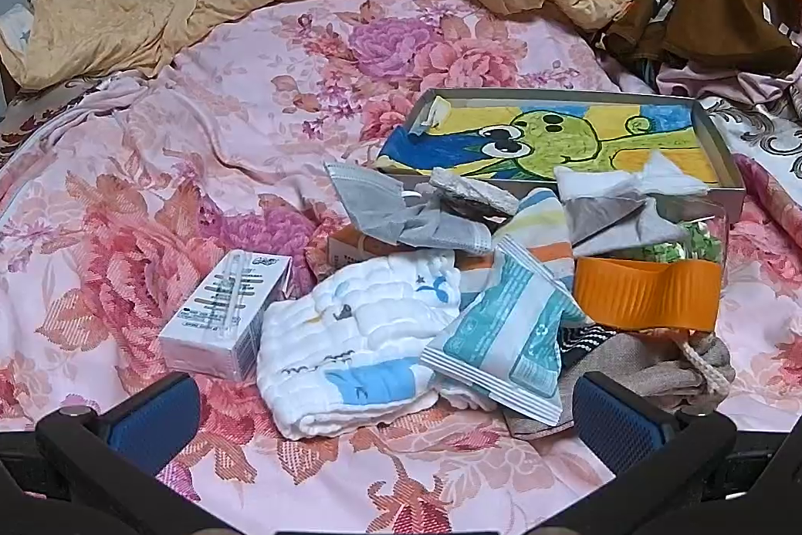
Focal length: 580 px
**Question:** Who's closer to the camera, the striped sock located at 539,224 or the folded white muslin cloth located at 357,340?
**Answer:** The folded white muslin cloth

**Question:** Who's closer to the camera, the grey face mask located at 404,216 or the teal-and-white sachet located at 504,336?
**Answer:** The teal-and-white sachet

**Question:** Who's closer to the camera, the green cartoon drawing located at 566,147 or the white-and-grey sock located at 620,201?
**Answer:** The white-and-grey sock

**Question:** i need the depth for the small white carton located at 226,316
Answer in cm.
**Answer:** About 35.8 cm

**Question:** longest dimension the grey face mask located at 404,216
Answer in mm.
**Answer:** About 103 mm

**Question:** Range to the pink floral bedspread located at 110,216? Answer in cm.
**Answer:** About 39.9 cm

